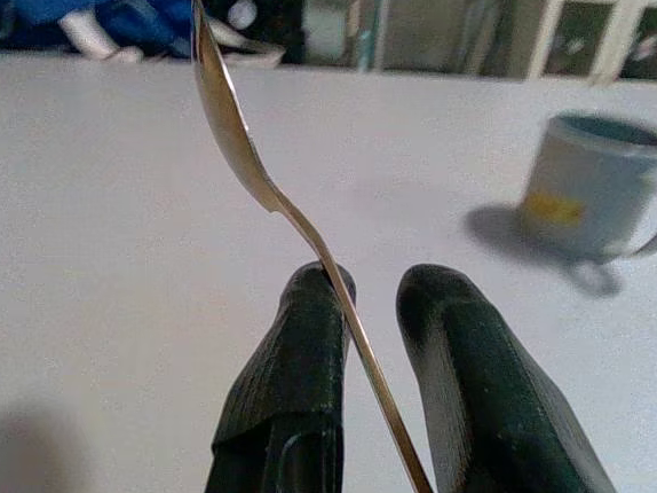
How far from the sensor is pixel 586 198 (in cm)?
28.5

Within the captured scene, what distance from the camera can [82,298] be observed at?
0.804ft

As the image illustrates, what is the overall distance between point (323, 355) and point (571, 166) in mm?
274

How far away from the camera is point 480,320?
7.4 centimetres

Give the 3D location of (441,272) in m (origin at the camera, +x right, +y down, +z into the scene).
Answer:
(0.023, 0.005, 0.094)

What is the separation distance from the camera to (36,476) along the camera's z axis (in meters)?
0.163

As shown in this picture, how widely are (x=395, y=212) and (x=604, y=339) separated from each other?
0.525 ft

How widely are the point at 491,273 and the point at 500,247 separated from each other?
36mm

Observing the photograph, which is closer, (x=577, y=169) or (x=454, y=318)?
(x=454, y=318)

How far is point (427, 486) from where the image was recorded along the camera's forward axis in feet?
0.259

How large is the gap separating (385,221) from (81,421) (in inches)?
8.67

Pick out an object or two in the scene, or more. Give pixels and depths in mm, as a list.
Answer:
- spoon [235, 131]: 106 mm

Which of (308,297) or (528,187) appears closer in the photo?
(308,297)

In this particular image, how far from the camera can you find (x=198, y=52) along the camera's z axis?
0.111 meters

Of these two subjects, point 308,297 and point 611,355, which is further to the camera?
point 611,355

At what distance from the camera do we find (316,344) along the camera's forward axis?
0.235 ft

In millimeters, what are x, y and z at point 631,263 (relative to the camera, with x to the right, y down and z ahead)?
(203, 11, 303)

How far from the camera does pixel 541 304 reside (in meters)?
0.262
